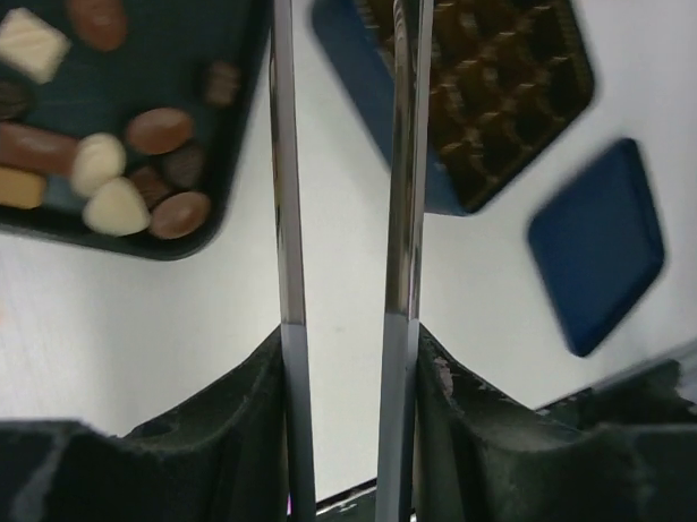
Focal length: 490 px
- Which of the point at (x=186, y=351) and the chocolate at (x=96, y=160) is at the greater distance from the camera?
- The point at (x=186, y=351)
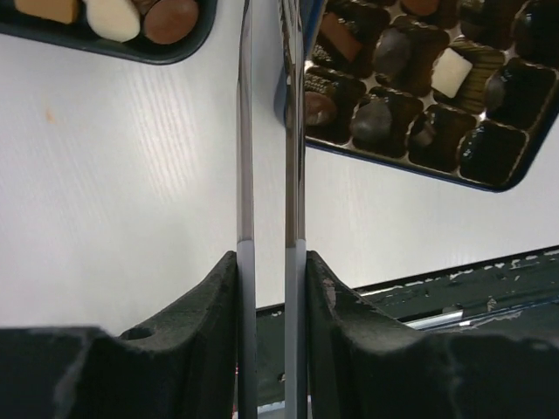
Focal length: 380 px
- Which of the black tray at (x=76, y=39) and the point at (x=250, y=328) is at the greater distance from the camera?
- The black tray at (x=76, y=39)
